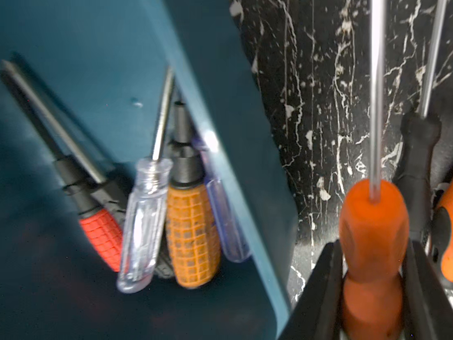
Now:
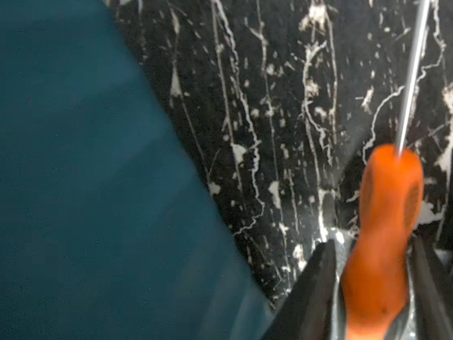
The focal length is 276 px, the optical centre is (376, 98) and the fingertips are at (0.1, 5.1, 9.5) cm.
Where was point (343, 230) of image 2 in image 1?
[352, 165]
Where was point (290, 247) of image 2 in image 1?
[315, 179]
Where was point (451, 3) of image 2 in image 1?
[419, 23]
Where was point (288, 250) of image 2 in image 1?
[314, 182]
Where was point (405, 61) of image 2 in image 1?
[394, 54]
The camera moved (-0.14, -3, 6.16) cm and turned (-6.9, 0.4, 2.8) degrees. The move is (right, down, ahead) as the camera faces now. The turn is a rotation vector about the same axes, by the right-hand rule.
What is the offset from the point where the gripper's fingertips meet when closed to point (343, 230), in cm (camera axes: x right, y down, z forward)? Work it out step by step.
In image 1: (352, 165)
Lens distortion: small
Without the rotation = (352, 165) rotated by (6.9, -0.4, -2.8) degrees = (353, 132)
Disparity in y = 132 - 230 = -98 px
Pixels from centre = 132 - 98 = 34 px
Depth = (focal length * move down - pixels from centre * move ahead) / disparity = (276 * (-3) - 34 * 6.16) / (-98) = (-828 - 209.44) / (-98) = -1037.44 / (-98) = 10.6 cm
Right of the camera ≈ -1.3 cm
Down from the camera ≈ 4.7 cm
From the fingertips = (right, down, depth) - fingertips = (-1.3, 4.7, 10.6) - (0.1, 5.1, 9.5) = (-1.4, -0.4, 1.1) cm
Is that point where the fingertips would close? maybe
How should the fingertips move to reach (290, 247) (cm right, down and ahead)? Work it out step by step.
In image 1: (315, 179)
Lens distortion: small
Without the rotation = (315, 179) rotated by (6.9, -0.4, -2.8) degrees = (318, 147)
Disparity in y = 147 - 247 = -100 px
Pixels from centre = 147 - 98 = 49 px
Depth = (focal length * move down - pixels from centre * move ahead) / disparity = (276 * (-3) - 49 * 6.16) / (-100) = (-828 - 301.84) / (-100) = -1129.84 / (-100) = 11.3 cm
Right of the camera ≈ -3.5 cm
Down from the camera ≈ 5.7 cm
From the fingertips = (right, down, depth) - fingertips = (-3.5, 5.7, 11.3) - (0.1, 5.1, 9.5) = (-3.6, 0.6, 1.8) cm
Is that point where the fingertips would close? maybe
